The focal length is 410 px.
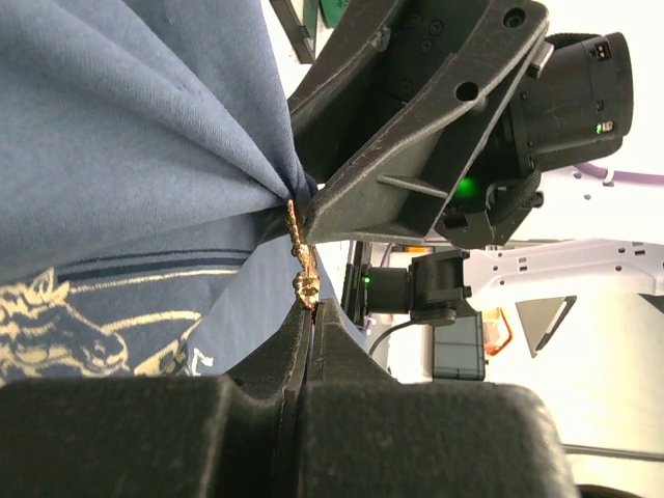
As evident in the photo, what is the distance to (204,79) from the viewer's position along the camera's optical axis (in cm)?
12.0

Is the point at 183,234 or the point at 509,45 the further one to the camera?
the point at 509,45

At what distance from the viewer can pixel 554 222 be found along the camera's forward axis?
31.8cm

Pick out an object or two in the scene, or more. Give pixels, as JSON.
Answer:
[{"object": "tiny gold brooch", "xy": [305, 263]}]

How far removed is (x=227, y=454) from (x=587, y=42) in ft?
0.838

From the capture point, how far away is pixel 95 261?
0.356 feet

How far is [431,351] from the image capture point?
202.9cm

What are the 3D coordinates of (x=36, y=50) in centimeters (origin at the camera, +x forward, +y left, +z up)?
(8.4, 6.3, 4.3)

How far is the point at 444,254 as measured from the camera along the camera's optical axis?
1.655ft

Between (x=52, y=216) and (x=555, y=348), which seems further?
(x=555, y=348)

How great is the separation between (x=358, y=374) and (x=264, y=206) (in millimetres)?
70

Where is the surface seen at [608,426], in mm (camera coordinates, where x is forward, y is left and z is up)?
(1868, -1273, -804)

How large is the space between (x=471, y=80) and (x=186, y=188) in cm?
10.9

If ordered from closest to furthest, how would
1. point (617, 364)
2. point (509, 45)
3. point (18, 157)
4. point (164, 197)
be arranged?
point (18, 157), point (164, 197), point (509, 45), point (617, 364)

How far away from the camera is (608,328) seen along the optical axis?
2.033 m

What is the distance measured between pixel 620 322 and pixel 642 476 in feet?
2.285

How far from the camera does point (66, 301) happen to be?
103mm

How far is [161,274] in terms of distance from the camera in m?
0.129
